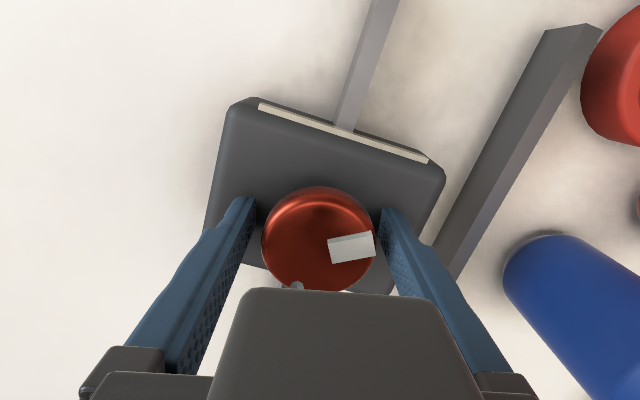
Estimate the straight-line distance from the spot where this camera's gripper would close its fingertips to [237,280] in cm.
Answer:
11.3

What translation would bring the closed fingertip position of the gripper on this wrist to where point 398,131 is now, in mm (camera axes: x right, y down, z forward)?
(51, -53, 34)

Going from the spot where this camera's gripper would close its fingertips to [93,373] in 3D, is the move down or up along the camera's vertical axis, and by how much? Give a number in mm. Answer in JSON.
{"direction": "down", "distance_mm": 26}

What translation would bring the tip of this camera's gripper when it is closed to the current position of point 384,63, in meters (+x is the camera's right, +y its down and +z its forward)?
(0.039, -0.090, 0.018)

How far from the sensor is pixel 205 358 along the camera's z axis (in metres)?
0.277

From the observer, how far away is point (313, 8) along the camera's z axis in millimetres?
176

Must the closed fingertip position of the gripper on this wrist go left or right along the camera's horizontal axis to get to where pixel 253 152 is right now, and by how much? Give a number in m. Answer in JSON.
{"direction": "left", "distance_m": 0.032}

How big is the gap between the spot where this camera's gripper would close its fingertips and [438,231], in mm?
108

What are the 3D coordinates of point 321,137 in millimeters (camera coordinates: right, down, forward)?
(1, -31, 154)

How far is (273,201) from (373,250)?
6.1 cm

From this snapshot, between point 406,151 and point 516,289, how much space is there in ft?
0.444

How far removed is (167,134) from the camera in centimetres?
20.2

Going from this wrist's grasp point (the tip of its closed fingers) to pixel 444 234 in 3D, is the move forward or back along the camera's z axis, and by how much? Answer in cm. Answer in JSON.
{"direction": "forward", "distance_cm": 5.3}

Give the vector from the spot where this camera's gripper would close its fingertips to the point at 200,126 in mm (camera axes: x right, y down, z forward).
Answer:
(-75, -56, 31)

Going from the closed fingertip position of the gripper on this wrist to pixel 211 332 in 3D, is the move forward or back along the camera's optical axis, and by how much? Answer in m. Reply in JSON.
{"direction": "back", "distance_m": 0.070}

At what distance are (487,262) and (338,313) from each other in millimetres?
234

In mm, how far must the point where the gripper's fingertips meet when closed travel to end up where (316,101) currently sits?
75

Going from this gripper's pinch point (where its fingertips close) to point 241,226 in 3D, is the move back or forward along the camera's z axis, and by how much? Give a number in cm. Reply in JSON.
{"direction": "back", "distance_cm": 3.5}

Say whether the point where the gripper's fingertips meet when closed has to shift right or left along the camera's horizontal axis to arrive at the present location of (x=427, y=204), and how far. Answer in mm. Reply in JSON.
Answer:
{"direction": "right", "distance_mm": 58}

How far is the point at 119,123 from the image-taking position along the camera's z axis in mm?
199
